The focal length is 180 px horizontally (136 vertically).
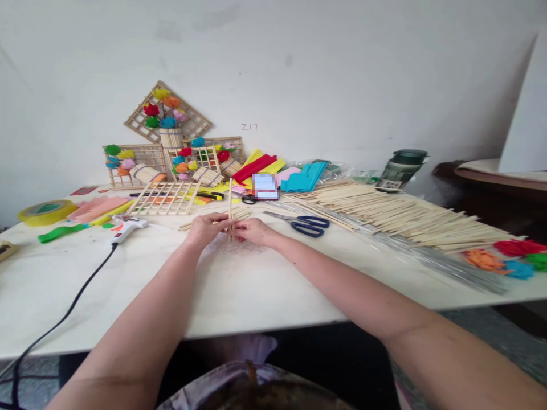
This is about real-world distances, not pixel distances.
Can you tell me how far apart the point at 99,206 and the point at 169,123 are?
42.9 cm

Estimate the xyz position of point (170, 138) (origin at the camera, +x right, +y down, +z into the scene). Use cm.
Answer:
(-36.2, -31.4, 56.6)

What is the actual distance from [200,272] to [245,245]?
0.116m

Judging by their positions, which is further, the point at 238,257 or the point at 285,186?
the point at 285,186

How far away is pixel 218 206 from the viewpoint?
0.525 m

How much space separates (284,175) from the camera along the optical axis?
2.316ft

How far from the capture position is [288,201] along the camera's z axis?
1.925ft

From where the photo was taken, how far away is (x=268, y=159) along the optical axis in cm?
73.4

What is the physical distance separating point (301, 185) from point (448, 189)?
104.2 centimetres

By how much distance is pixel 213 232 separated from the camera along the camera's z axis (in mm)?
318

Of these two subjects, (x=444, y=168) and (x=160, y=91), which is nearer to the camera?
(x=160, y=91)

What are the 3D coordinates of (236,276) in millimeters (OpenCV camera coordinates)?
(-67, 171, 317)

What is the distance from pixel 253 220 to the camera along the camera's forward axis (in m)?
0.367

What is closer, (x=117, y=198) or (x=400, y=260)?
(x=400, y=260)

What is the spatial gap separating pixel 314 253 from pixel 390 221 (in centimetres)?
28.3

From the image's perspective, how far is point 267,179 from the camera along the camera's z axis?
64.4 cm

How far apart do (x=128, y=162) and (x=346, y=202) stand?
2.393 feet

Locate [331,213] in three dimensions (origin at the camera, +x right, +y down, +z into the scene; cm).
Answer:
(14.9, 3.2, 53.2)

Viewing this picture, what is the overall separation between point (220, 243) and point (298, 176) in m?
0.462

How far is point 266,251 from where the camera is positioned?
38.1cm

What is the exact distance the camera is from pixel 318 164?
0.765m

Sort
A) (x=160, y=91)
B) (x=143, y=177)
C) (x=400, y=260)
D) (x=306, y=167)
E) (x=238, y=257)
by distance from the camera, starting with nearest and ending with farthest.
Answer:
(x=238, y=257)
(x=400, y=260)
(x=160, y=91)
(x=143, y=177)
(x=306, y=167)

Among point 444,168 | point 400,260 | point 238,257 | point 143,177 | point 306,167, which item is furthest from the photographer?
point 444,168
